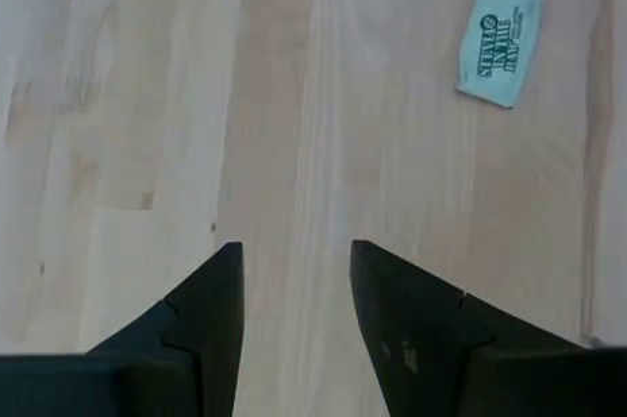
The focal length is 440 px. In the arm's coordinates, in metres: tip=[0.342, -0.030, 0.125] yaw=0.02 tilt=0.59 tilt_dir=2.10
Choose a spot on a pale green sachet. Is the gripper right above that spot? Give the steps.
Pale green sachet: pixel (497, 46)
Spot straight below the gripper: (350, 251)
Gap right in the image ≈ 0.078 m
Gap up in the image ≈ 0.102 m
Image right, in the arm's axes = (cos(yaw), sin(yaw)) = (cos(0.02), sin(0.02)) = (1.000, 0.020)
Image up, in the arm's axes = (-sin(yaw), cos(yaw)) = (-0.020, 1.000)
Move = gap right * image right + gap up * image up = 0.078 * (1.000, 0.020) + 0.102 * (-0.020, 1.000) = (0.076, 0.104) m
Target = tip + move = (0.342, -0.030) + (0.076, 0.104) = (0.418, 0.074) m
Length of the move = sqrt(0.076^2 + 0.104^2) = 0.129 m
Lined up (within 0.02 m)? 0.129 >= 0.02, so no
